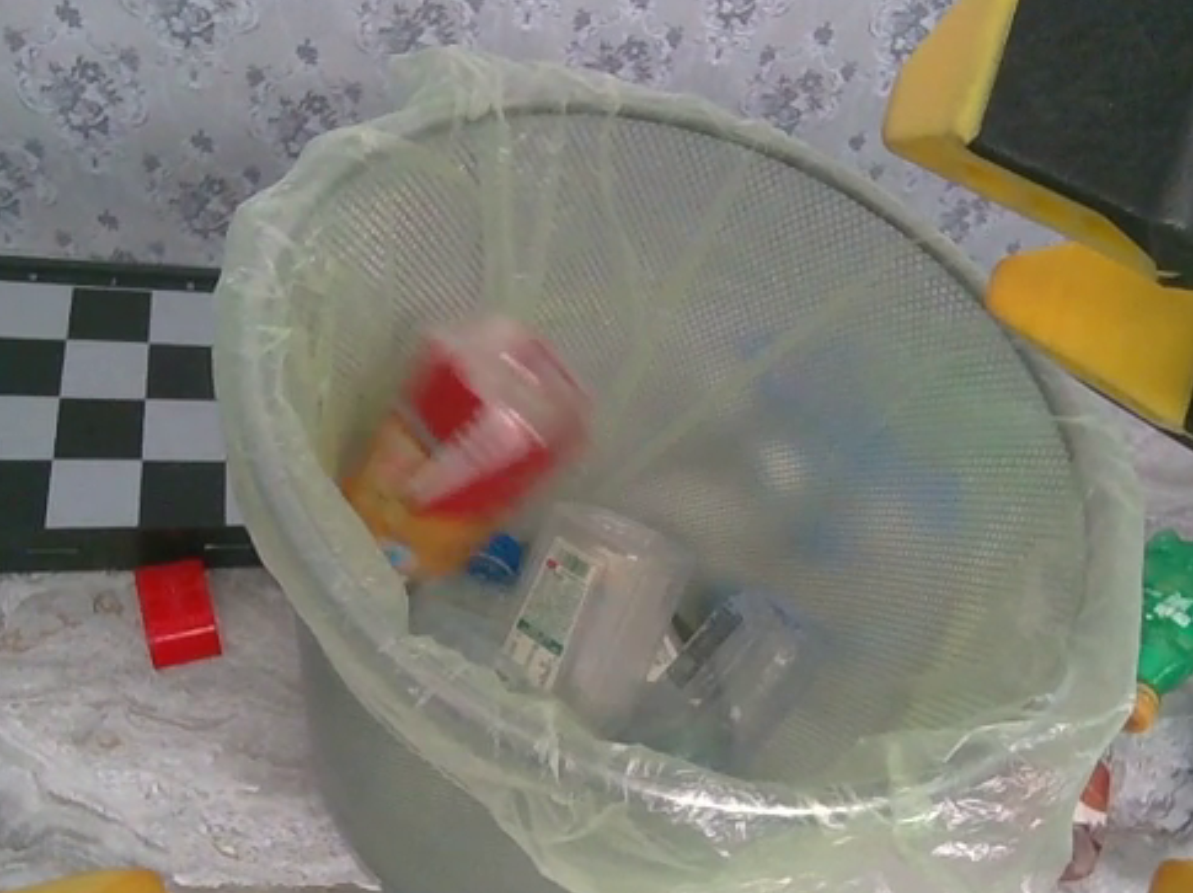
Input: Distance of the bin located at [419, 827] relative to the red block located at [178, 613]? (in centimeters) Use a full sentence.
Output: The vector from the red block to the bin has a length of 16.2cm.
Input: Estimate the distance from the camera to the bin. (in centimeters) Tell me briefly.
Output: The range from the camera to the bin is 43.6cm.
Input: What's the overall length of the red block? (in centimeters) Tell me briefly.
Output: At its longest, the red block measures roughly 5.1cm.
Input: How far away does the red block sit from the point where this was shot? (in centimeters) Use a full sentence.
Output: Judging by eye, the red block is 47.1cm from the camera.
